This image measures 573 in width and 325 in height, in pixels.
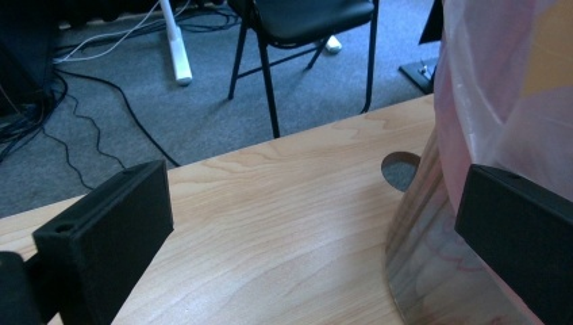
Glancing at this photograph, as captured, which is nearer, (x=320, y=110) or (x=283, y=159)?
(x=283, y=159)

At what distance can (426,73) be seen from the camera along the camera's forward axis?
1349 mm

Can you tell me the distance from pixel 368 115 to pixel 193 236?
0.217 metres

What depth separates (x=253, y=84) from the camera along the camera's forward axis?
1.309 m

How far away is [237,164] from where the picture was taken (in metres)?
0.281

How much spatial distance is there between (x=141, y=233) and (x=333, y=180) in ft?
0.699

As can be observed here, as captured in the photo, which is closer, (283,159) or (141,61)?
(283,159)

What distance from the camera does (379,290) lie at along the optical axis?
0.694ft

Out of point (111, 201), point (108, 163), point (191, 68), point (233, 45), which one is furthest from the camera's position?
point (233, 45)

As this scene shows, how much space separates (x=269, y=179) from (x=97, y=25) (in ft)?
6.063

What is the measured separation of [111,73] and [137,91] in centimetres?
20.7

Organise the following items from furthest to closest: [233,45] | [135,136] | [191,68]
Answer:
[233,45] → [191,68] → [135,136]

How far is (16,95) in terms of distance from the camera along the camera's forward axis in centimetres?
106.5

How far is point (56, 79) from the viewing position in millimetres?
1324

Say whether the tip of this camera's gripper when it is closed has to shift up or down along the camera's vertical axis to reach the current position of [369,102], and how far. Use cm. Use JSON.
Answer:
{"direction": "up", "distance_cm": 24.5}

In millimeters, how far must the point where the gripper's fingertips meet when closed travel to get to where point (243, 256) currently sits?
137

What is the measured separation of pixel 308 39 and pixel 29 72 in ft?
3.333

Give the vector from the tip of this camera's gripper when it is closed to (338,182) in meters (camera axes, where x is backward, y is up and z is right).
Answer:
(-0.157, -0.010, 0.038)

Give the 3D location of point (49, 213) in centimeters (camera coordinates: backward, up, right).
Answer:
(-24.6, -4.3, -20.1)

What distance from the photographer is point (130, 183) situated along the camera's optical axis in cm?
7.2

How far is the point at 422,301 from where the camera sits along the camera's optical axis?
7.60 inches

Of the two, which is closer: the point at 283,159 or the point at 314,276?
the point at 314,276

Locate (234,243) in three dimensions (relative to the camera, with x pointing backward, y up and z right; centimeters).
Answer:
(-23.3, -6.4, -4.1)

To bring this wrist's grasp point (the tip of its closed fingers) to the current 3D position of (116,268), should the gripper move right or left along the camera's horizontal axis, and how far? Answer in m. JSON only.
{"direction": "left", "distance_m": 0.047}

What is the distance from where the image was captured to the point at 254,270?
0.220 meters

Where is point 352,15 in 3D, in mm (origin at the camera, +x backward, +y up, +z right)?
(-847, 426, 190)

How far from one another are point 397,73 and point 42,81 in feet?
4.907
